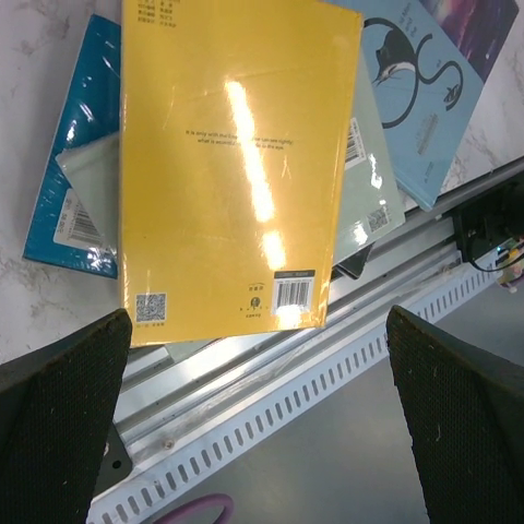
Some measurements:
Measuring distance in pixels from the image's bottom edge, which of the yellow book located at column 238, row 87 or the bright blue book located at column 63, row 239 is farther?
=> the yellow book
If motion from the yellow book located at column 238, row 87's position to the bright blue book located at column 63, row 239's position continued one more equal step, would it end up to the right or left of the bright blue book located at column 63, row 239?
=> left
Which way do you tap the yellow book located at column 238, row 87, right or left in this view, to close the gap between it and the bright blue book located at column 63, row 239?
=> left
